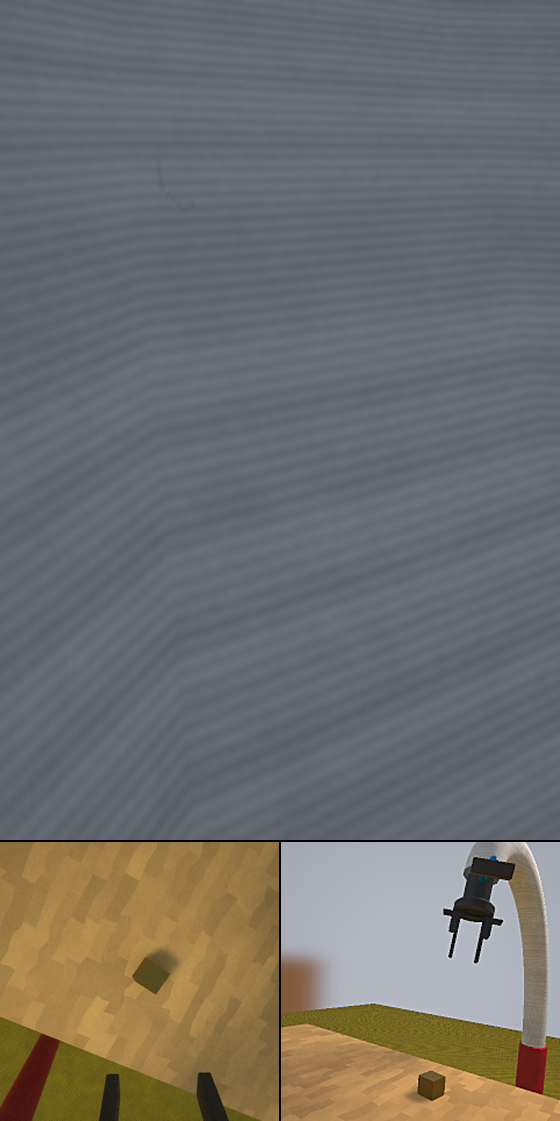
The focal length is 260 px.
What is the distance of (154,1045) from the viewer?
17.84 inches

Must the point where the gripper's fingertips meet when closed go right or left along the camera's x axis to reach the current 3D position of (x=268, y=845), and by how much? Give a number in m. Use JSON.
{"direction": "right", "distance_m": 0.193}

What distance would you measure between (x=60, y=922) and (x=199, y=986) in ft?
0.817

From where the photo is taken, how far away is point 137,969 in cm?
41.3

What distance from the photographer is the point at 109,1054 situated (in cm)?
44.4

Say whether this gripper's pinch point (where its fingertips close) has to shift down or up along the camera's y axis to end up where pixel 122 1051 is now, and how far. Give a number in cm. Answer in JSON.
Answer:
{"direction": "down", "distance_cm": 6.0}

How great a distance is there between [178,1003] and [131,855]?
0.246 m

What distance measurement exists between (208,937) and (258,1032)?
0.677 feet

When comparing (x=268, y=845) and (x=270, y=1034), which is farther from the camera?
(x=270, y=1034)

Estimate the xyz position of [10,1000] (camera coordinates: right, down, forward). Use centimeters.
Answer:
(-20.1, 3.0, 40.1)

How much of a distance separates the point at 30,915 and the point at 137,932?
0.163m

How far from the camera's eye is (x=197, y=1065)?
0.474 metres

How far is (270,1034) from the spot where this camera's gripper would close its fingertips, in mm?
406

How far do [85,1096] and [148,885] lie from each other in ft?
3.938

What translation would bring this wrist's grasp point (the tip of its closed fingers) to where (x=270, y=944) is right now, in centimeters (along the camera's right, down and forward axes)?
(21.5, -12.4, 29.2)

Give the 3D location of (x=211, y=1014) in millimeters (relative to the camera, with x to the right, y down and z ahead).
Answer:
(127, 58, 456)

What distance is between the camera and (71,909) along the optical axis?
15.22 inches

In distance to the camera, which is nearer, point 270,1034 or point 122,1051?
point 122,1051

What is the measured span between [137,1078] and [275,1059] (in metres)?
0.940

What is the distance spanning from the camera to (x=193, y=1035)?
460 mm

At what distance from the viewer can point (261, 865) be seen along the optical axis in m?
0.414

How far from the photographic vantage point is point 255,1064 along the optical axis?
49.2cm

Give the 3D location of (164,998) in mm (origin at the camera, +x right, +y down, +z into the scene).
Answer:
(43, 29, 438)

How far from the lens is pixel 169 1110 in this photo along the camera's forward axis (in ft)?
4.576
